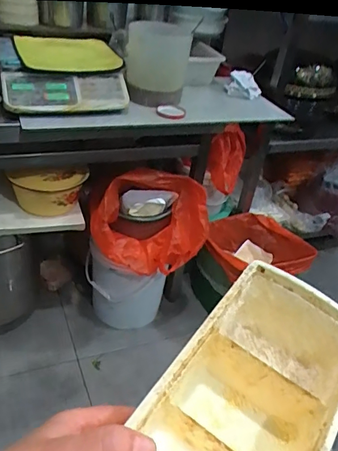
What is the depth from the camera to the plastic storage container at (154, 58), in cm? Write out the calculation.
Opposite edges: (157, 21), (157, 107)
True span parallel to the image plane ≈ 21.8 cm
Span in pixels = 107 − 21 = 86 px
Focal length ≈ 440 px
Depth = focal length × true span ÷ span in pixels = 440 × 21.8 ÷ 86 = 111.5 cm
